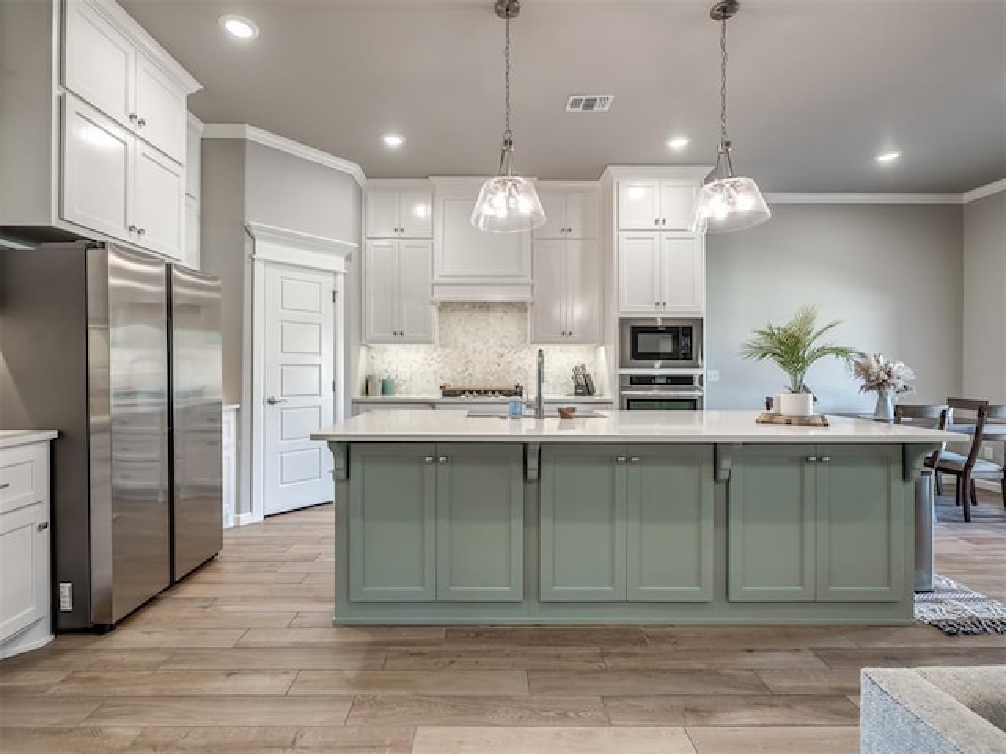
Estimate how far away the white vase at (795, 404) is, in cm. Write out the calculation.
Endpoints: (776, 404), (813, 404)
Real size ≈ 18.4 cm
Size in pixels = 813 − 776 = 37 px
Focal length ≈ 530 px
Depth = focal length × real size ÷ size in pixels = 530 × 18.4 ÷ 37 = 263.6 cm
